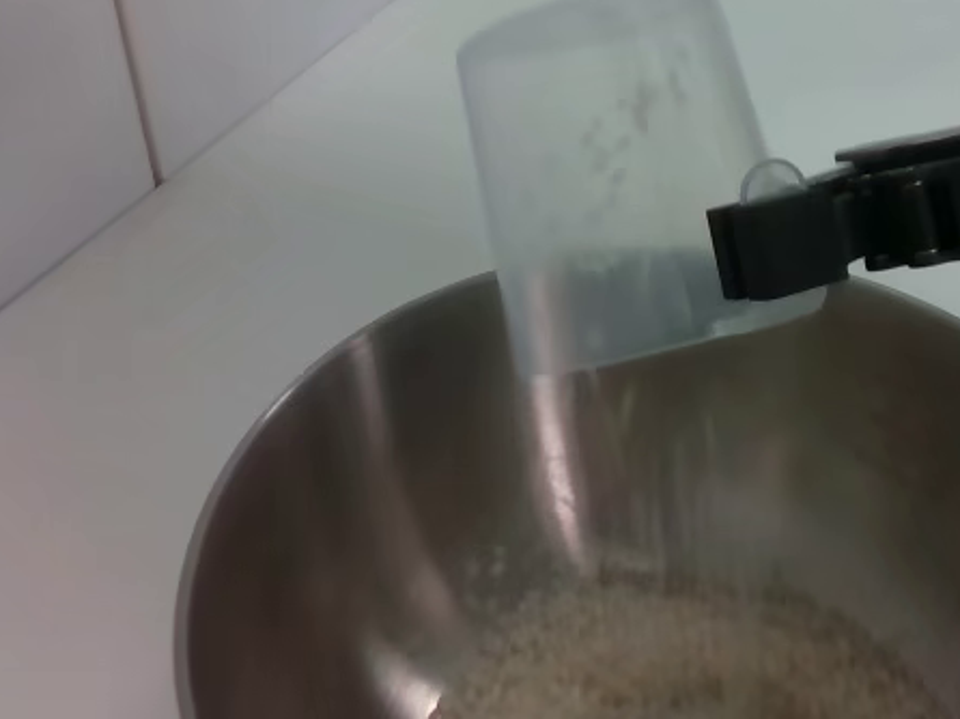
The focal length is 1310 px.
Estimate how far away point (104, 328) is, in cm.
49.1
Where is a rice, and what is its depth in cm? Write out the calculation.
Pixel: (687, 655)
Opposite edges: (478, 651), (890, 651)
Span in the image = 890 - 478 = 412 px
True span ≈ 11.2 cm
Distance from the camera = focal length * true span / span in the image = 1310 * 11.2 / 412 = 35.6 cm
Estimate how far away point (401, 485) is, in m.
0.35
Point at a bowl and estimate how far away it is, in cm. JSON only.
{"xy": [319, 504], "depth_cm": 32.7}
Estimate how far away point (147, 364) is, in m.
0.47
